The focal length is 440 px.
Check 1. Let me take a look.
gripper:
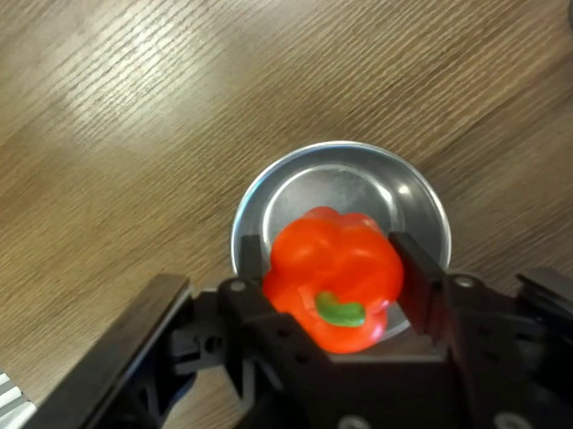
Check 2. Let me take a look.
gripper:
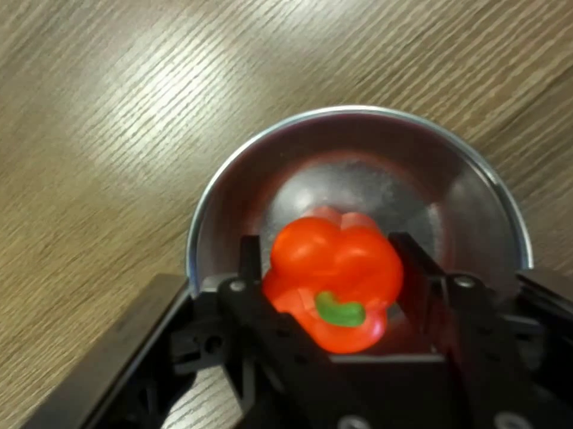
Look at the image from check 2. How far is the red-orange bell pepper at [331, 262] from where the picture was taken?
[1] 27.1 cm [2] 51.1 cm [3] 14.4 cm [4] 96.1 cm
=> [3]
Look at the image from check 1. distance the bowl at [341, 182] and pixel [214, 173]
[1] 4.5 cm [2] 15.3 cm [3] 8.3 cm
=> [3]
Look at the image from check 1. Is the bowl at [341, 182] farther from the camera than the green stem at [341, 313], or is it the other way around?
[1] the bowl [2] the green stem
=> [1]
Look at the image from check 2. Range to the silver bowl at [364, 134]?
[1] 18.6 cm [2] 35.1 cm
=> [1]
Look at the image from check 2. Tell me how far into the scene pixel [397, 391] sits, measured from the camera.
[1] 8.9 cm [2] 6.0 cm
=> [1]
